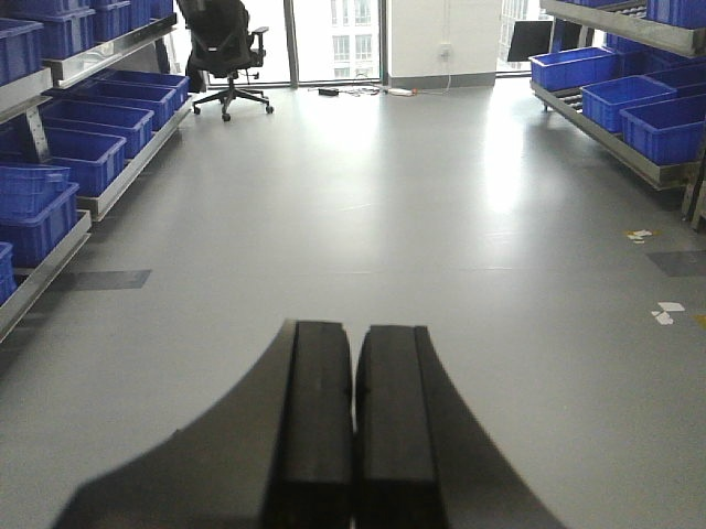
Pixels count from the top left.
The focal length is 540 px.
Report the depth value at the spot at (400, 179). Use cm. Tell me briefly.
The range from the camera to the spot at (400, 179) is 281.1 cm.

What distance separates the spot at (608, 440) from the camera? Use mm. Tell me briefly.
The estimated depth of the spot at (608, 440) from the camera is 1305 mm.

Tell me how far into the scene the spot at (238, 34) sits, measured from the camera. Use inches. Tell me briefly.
Looking through the camera, the spot at (238, 34) is about 152.7 in away.

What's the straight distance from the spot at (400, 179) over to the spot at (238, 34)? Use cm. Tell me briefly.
The 3D distance between the spot at (400, 179) and the spot at (238, 34) comes to 187.0 cm.

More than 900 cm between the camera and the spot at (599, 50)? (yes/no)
no

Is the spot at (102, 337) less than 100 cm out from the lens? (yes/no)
no

